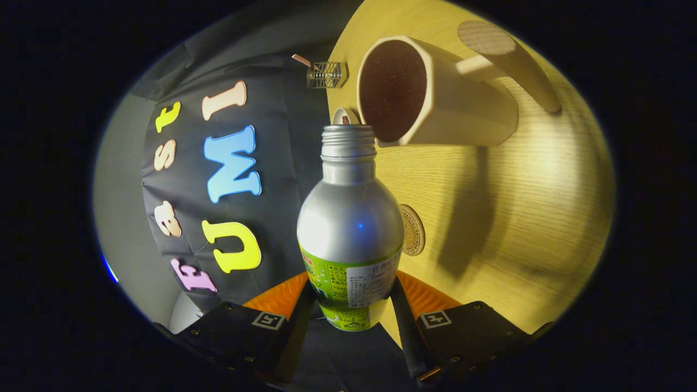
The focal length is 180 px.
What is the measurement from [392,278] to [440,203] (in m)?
0.158

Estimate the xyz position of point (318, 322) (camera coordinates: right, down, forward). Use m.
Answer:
(-0.198, 0.758, 0.760)

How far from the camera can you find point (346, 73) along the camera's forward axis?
377mm

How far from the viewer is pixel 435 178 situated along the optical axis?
0.727ft

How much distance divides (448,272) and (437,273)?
0.097 ft

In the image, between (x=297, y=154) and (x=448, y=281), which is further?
(x=297, y=154)

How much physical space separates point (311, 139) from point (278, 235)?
0.492 meters

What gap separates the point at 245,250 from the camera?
68.9cm

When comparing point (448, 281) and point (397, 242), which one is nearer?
point (397, 242)

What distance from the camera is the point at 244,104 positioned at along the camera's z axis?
58.1cm

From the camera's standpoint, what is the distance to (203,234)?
62.9cm

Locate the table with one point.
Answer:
(523, 218)

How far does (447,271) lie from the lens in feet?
0.734

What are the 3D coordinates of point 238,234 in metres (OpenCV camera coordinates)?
(-0.523, 0.165, 0.674)

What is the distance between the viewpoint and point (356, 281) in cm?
8.9

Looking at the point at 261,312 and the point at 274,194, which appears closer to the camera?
the point at 261,312

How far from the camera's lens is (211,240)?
64.2cm

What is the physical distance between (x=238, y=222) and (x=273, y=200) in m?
0.208

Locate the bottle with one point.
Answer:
(348, 228)
